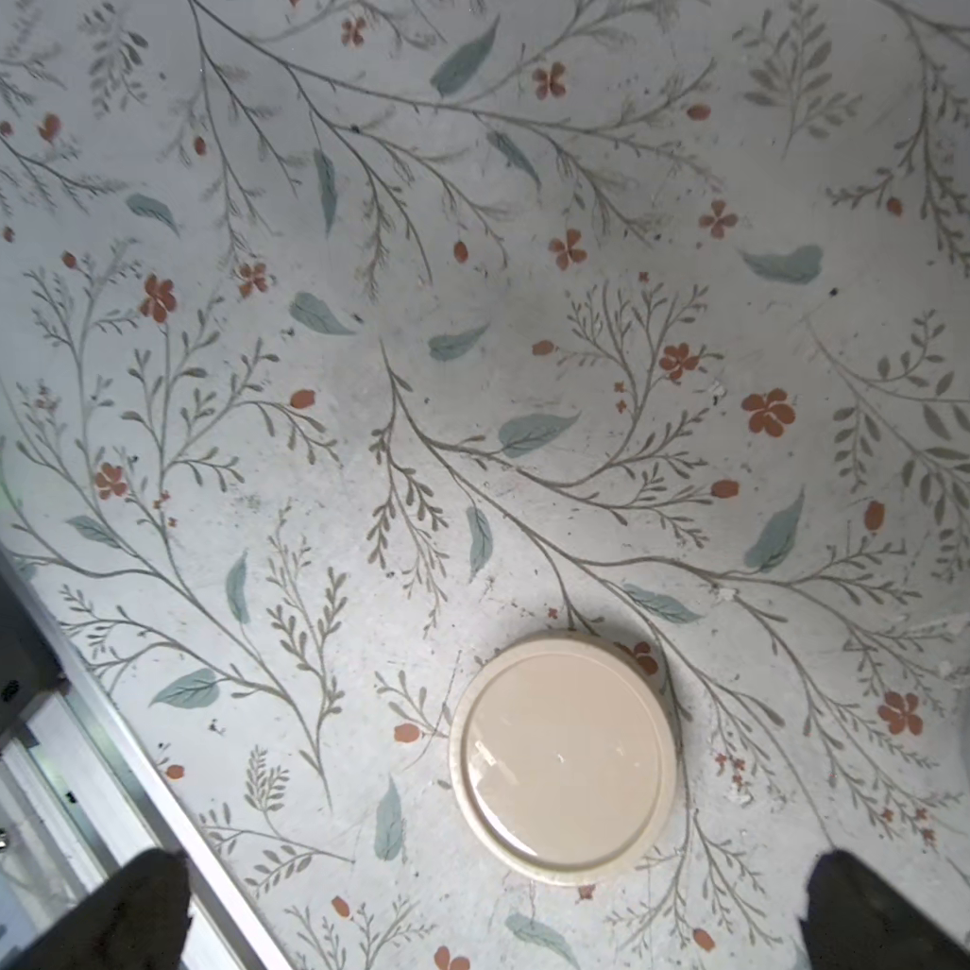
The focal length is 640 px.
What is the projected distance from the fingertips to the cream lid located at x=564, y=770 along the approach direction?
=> 10.0 cm
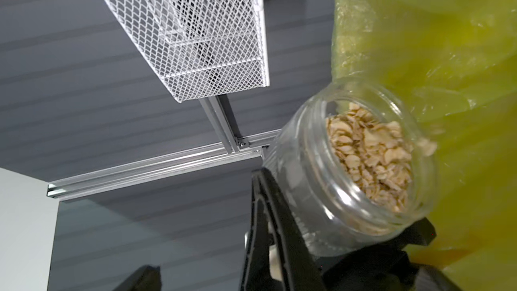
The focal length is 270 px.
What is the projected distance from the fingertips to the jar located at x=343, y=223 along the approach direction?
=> 2.7 cm
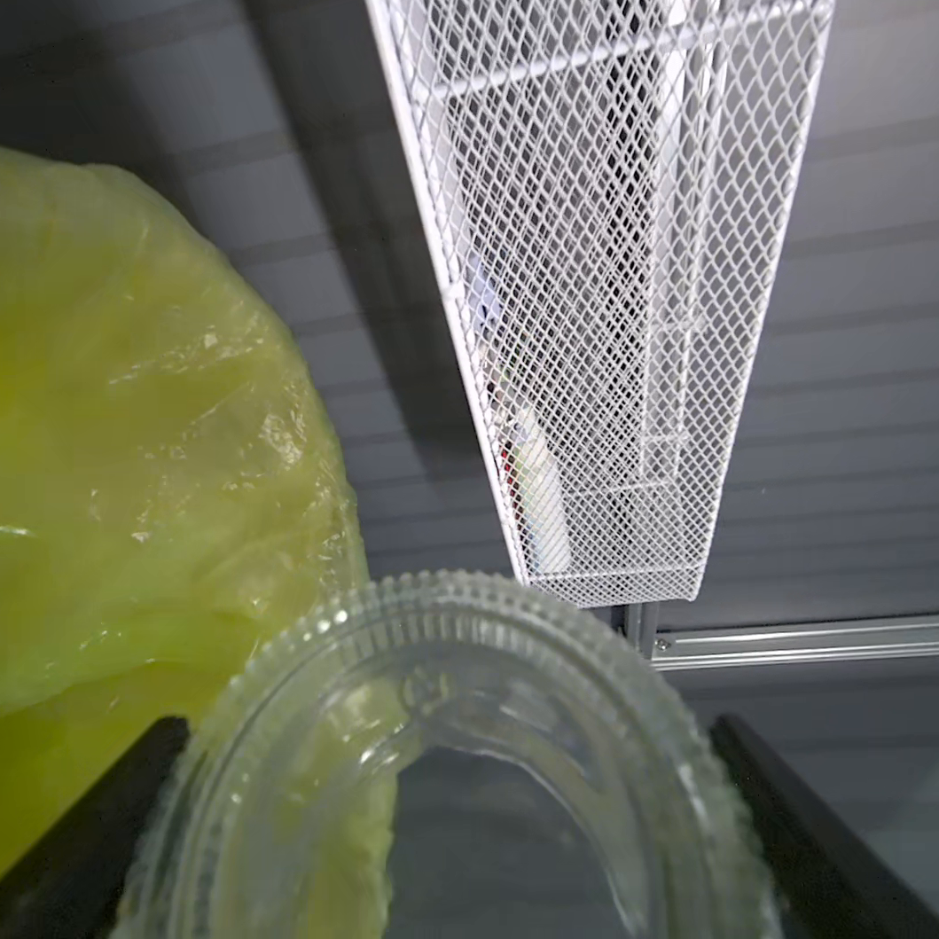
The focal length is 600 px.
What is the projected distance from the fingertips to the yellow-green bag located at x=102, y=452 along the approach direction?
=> 10.7 cm
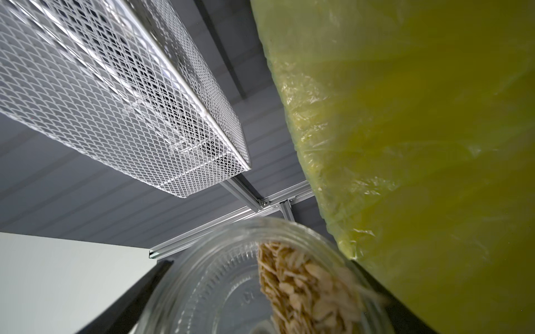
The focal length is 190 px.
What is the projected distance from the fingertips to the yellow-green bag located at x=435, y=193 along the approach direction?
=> 4.8 cm
